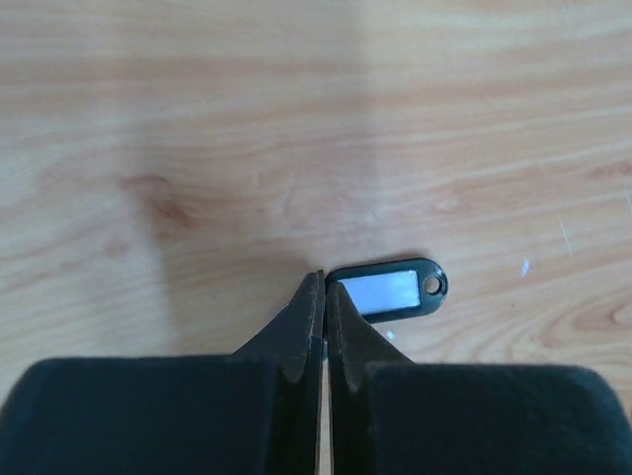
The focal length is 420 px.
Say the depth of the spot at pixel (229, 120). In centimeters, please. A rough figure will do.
about 14 centimeters

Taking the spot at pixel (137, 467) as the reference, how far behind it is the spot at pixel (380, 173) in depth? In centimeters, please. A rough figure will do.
about 12 centimeters

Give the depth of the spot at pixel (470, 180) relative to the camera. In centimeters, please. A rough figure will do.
about 16 centimeters

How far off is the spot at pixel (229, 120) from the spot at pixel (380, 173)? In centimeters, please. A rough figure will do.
about 6 centimeters

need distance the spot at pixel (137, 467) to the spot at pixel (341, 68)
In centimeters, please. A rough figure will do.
about 14 centimeters

